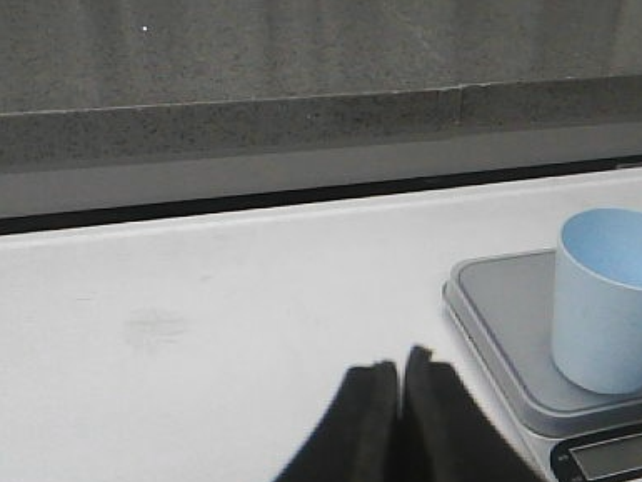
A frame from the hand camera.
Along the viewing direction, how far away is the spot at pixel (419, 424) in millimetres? 102
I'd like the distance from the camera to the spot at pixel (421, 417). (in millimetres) 103
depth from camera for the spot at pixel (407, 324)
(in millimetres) 550
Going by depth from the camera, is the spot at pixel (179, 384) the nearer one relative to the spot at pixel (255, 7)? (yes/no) yes
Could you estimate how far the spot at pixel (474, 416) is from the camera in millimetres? 102
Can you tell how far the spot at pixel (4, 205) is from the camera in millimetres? 626
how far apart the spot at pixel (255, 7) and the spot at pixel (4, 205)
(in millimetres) 305
